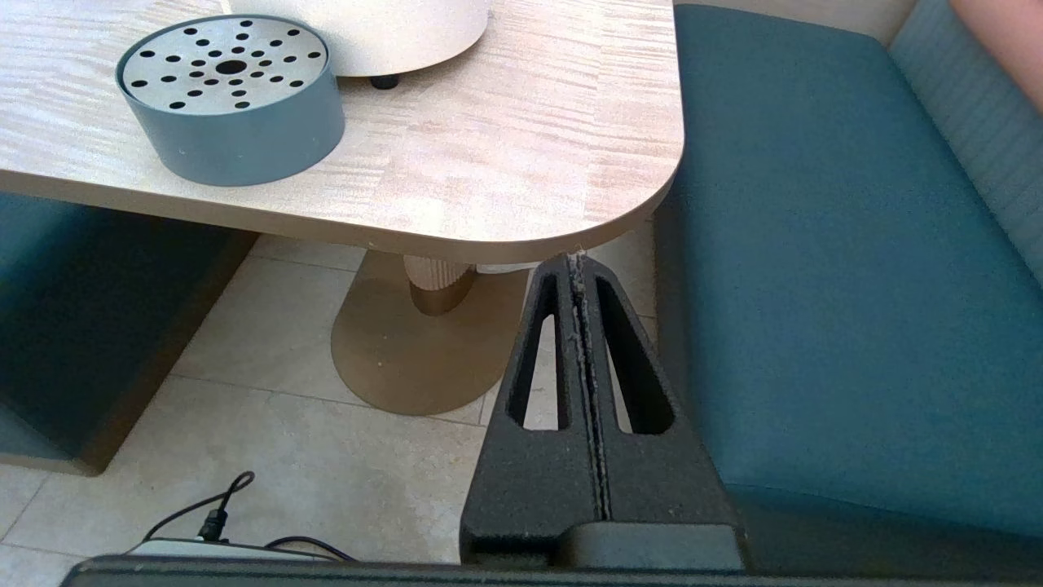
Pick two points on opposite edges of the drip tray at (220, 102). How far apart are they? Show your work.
True size ≈ 11.5 cm
Opposite edges: (138, 121), (335, 78)
Size in the image = √((335 − 138)² + (121 − 78)²) = 202 px
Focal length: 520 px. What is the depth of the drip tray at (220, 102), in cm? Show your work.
Distance = focal length × true size / size in the image = 520 × 11.5 / 202 = 29.6 cm
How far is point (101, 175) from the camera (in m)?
0.320
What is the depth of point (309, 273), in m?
1.185
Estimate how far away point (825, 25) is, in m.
1.229
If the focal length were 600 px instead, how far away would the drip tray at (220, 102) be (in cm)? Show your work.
Distance = focal length × true size / size in the image = 600 × 11.5 / 202 = 34.2 cm
